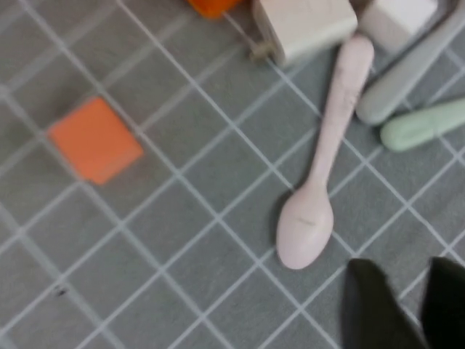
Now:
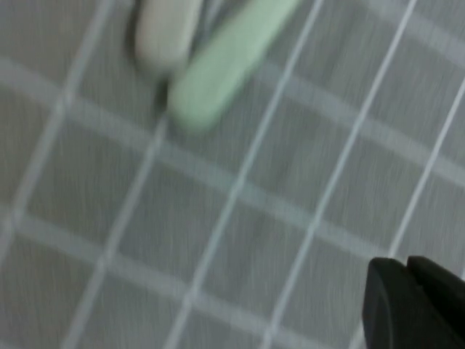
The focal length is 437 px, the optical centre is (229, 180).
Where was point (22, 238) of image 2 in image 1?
[262, 183]
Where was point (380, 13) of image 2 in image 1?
out of view
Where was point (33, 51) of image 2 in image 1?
[312, 80]
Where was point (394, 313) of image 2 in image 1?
on the gripper
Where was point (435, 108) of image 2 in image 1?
out of view
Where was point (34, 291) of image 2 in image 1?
[255, 216]
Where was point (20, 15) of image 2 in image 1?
[314, 58]
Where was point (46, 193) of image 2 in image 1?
[285, 162]
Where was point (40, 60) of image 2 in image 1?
[314, 87]
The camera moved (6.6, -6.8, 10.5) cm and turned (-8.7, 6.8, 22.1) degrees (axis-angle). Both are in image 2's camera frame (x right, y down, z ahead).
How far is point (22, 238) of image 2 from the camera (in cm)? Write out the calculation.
Same point in image 1: (262, 183)
Lens distortion: small
Without the rotation = (262, 183) rotated by (8.7, -6.8, -22.1) degrees = (197, 115)
Disparity in x = 197 - 22 = 175 px
Pixels from centre = 197 - 229 = -32 px
Depth = (focal length * move right - pixels from centre * move ahead) / disparity = (437 * 6.6 - (-32) * 10.5) / 175 = (2884.2 - (-336)) / 175 = 3220.2 / 175 = 18.4 cm
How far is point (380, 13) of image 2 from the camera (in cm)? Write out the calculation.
Same point in image 1: out of view, so can't triangulate
Depth by eye: about 21.8 cm
